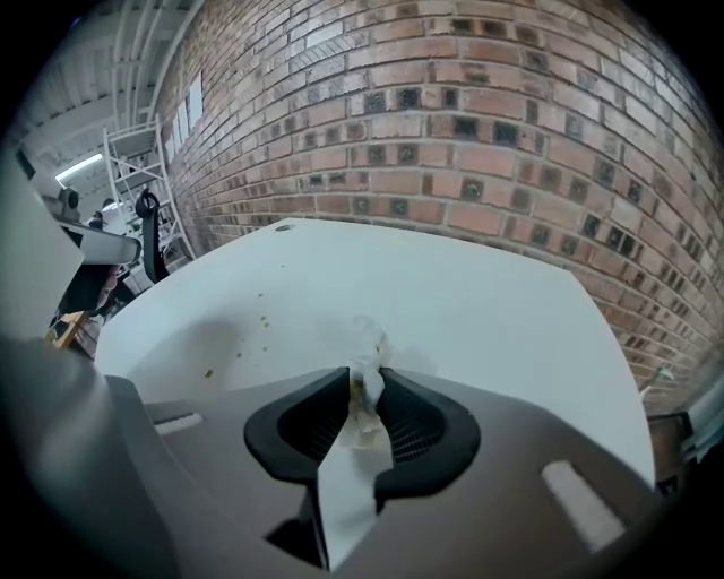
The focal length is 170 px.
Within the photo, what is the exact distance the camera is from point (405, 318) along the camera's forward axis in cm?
16.5

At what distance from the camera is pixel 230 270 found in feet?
0.83

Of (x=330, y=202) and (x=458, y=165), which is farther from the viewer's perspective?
(x=330, y=202)

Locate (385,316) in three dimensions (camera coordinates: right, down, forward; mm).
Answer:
(21, 31, 169)

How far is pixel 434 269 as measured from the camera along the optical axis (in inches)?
9.37

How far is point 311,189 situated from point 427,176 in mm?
323

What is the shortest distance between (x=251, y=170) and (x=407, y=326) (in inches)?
29.70

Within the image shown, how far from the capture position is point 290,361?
12.8cm

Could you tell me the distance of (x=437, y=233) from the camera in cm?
36.6

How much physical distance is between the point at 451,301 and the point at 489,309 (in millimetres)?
46

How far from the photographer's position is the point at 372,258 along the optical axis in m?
0.27

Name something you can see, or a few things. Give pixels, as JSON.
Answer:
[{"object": "brick wall", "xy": [476, 123]}, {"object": "crumpled white tissue", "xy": [370, 346]}]

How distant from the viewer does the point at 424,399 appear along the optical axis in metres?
0.07

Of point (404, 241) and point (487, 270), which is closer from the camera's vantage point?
point (487, 270)

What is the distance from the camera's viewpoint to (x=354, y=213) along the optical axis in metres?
0.43

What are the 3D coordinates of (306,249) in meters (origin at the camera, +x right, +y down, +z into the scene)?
(-0.109, -0.068, 0.308)

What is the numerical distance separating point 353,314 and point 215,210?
117.5cm
